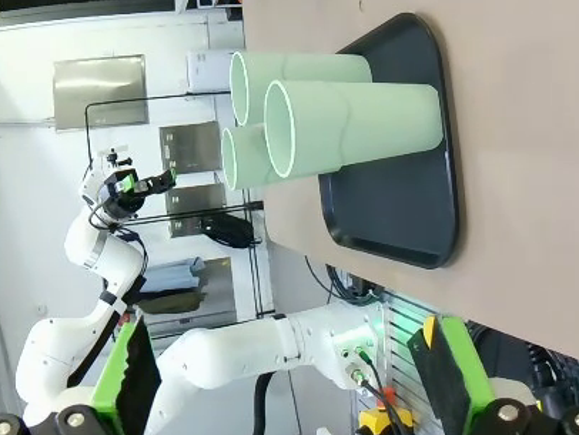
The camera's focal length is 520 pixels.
Sanity check: how long is the cup at pixel <324, 124> really? Answer: That's around 7 inches.
Not the length, the width: how wide is the cup at pixel <324, 124>? Answer: Best guess: 3 inches.
Camera-wise, the cup at pixel <324, 124> or the black tray at pixel <390, 208>, which is closer? Answer: It's the cup.
